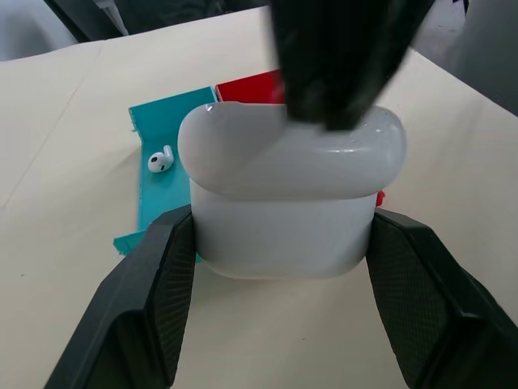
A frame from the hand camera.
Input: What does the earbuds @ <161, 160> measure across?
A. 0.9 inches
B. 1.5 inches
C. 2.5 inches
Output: A.
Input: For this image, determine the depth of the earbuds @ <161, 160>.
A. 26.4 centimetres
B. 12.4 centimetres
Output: A.
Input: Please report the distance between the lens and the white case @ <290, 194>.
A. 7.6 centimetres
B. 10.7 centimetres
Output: A.
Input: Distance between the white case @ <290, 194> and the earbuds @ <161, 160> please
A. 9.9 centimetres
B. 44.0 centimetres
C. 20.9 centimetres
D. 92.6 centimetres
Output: C.
